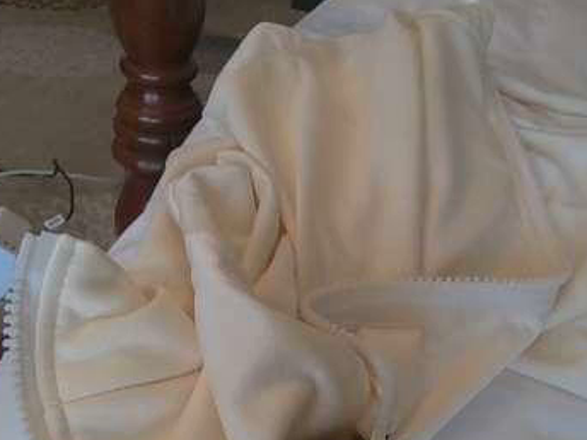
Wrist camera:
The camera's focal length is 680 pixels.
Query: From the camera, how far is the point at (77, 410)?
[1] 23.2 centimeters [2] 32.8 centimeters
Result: 1
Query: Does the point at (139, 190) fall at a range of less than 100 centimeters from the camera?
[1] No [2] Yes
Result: 2
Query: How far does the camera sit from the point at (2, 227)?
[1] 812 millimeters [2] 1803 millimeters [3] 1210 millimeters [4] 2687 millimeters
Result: 3
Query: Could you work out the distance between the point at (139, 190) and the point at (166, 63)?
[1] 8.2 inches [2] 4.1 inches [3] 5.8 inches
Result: 3
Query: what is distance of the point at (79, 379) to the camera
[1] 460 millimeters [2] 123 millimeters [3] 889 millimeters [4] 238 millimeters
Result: 4
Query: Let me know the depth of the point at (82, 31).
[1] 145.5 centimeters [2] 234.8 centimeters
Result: 2
